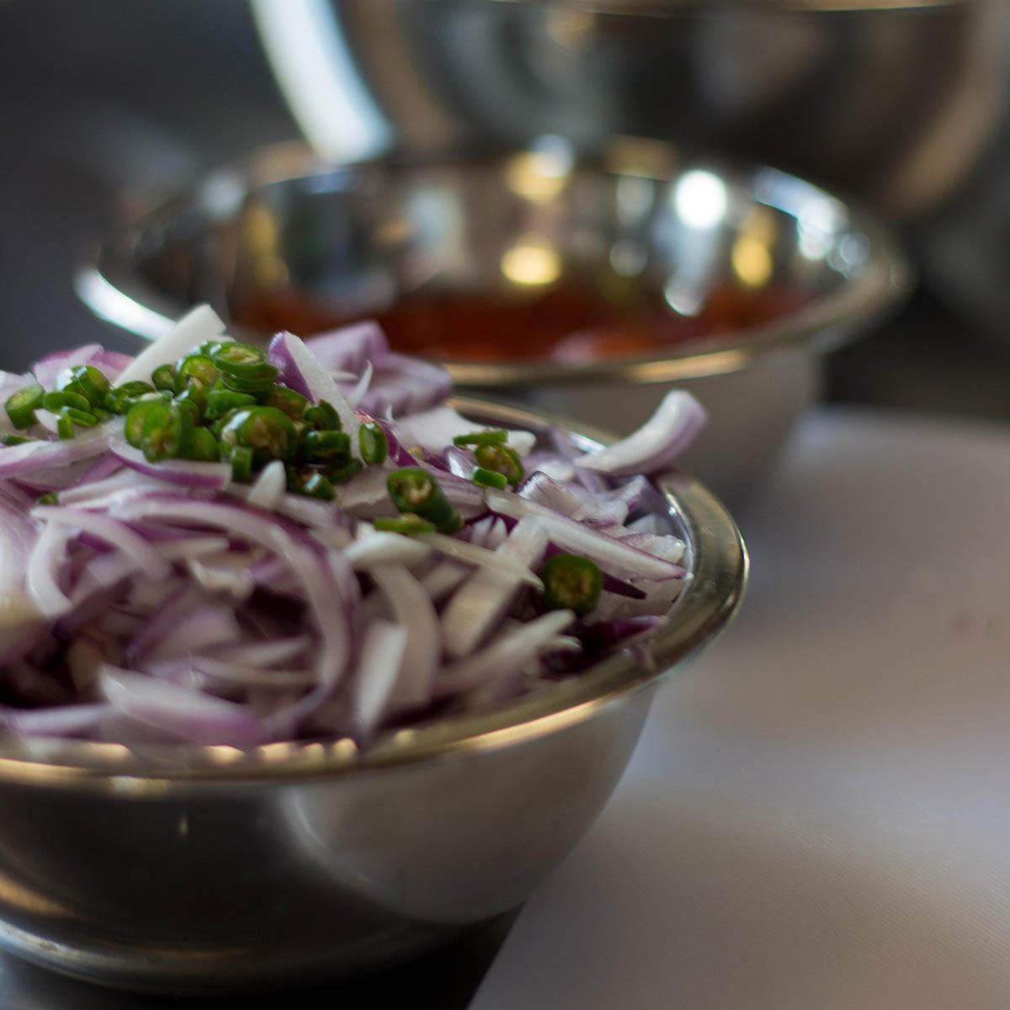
1. By what amount is point column 385, row 383 deeper than the sliced red onion at column 587, row 541?
5.5 centimeters
2. Which is closest to the camera between the white onion slice at column 651, row 439 and the chopped green chili pepper at column 263, row 433?
the chopped green chili pepper
3. Distance of point column 71, row 821 from the lens?
28.6 centimeters
4. Checking: how far is point column 55, row 661 from my camera right now?
30.4 centimeters
5. Camera distance of point column 401, row 687?
29.2 centimeters
6. Please determine how far apart point column 401, row 687 and the white onion slice at column 651, row 439 are.
8.9 centimeters
